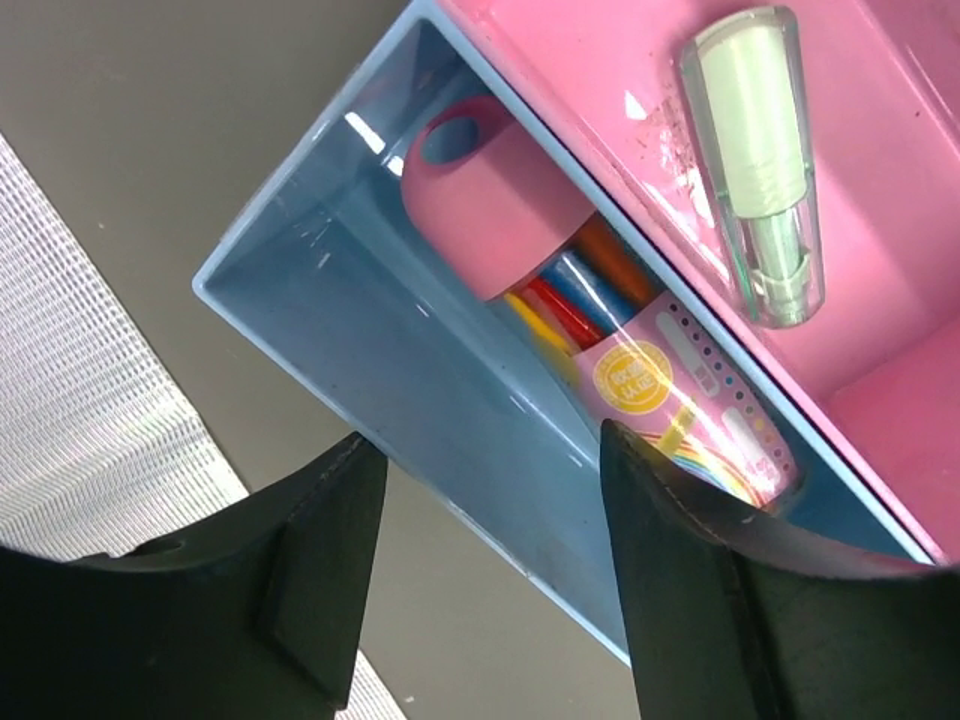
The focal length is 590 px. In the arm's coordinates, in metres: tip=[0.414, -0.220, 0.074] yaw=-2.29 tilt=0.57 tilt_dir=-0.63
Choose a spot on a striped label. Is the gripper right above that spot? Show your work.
Striped label: pixel (702, 449)
Going straight down, the gripper lands at: (500, 384)
Gap right in the image ≈ 0.054 m
Gap up in the image ≈ -0.004 m
Image right, in the arm's axes = (cos(yaw), sin(yaw)) = (cos(-2.29), sin(-2.29)) = (-0.659, -0.752)
Image up, in the arm's axes = (-sin(yaw), cos(yaw)) = (0.752, -0.659)
Move = gap right × image right + gap up × image up = 0.054 × (-0.659, -0.752) + (-0.004) × (0.752, -0.659) = (-0.039, -0.038) m
Goal = tip + move = (0.414, -0.220) + (-0.039, -0.038) = (0.375, -0.258) m
Length of the move = √((-0.039)² + (-0.038)²) = 0.054 m
Lined up (within 0.02 m)? 0.054 ≥ 0.02, so no
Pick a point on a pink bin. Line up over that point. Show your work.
Pink bin: pixel (599, 90)
Going straight down, the gripper lands at: (500, 384)
Gap right in the image ≈ 0.028 m
Gap up in the image ≈ 0.086 m
Image right, in the arm's axes = (cos(yaw), sin(yaw)) = (cos(-2.29), sin(-2.29)) = (-0.659, -0.752)
Image up, in the arm's axes = (-sin(yaw), cos(yaw)) = (0.752, -0.659)
Move = gap right × image right + gap up × image up = 0.028 × (-0.659, -0.752) + 0.086 × (0.752, -0.659) = (0.046, -0.078) m
Goal = tip + move = (0.414, -0.220) + (0.046, -0.078) = (0.460, -0.298) m
Length of the move = √(0.046² + (-0.078)²) = 0.091 m
Lined up before moving (within 0.02 m)? 0.091 ≥ 0.02, so no
